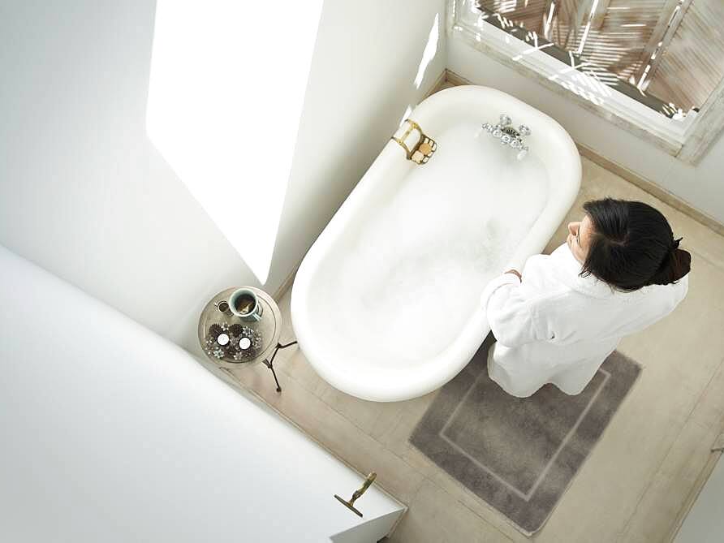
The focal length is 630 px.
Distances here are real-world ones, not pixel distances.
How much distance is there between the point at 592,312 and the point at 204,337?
3.75 feet

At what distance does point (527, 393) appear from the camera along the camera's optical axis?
7.71ft

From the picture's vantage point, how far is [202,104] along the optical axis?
1485mm

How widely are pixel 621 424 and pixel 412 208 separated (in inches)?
46.0

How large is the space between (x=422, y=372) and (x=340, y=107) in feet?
3.11

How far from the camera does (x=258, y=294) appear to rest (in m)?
2.02

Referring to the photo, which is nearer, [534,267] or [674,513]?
[534,267]

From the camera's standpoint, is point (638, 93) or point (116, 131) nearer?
point (116, 131)

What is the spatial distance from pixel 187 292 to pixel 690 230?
6.81ft

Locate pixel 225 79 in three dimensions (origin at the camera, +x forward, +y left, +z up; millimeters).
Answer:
(1512, 326, 456)

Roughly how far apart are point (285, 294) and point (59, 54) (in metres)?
1.67

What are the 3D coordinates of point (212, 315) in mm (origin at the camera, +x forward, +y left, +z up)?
(2011, 474, -139)

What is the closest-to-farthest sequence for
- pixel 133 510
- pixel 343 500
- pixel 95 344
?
pixel 133 510
pixel 95 344
pixel 343 500

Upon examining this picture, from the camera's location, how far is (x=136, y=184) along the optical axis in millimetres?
1437

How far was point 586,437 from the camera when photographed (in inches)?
94.1

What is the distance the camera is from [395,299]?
2.44m

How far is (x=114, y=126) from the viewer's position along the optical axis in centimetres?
126

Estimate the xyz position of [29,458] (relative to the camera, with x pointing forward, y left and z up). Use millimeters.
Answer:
(693, 361, -203)

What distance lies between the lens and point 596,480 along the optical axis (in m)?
2.34

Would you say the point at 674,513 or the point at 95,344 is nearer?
the point at 95,344

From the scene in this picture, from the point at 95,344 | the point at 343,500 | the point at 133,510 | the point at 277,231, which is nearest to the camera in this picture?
the point at 133,510

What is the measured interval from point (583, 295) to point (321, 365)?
3.09 ft

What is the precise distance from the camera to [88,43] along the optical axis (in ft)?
3.57
